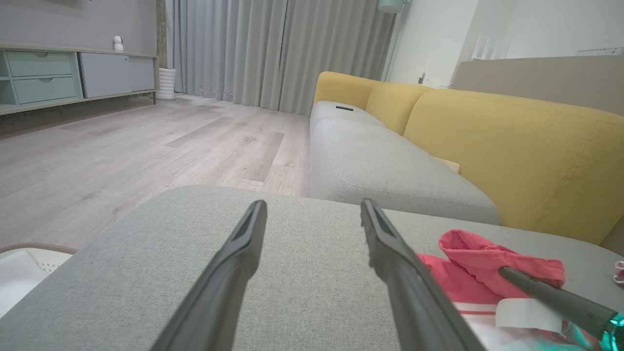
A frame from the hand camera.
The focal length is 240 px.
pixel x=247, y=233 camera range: 8.4 cm
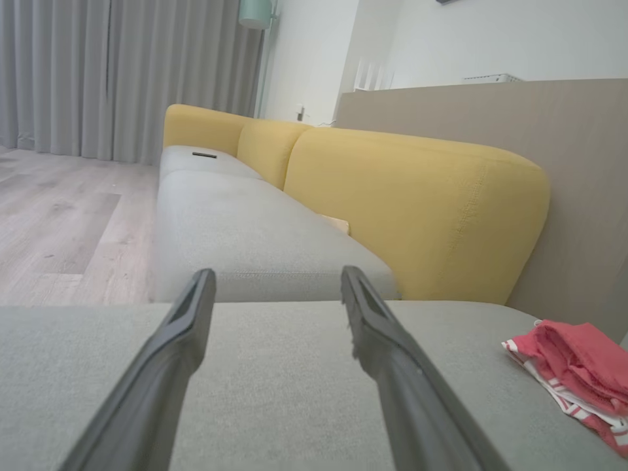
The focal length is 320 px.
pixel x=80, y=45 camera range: 277.3 cm
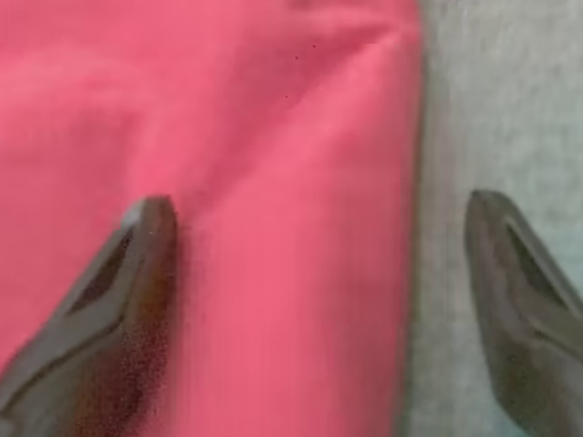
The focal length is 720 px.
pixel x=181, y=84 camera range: 11.0 cm
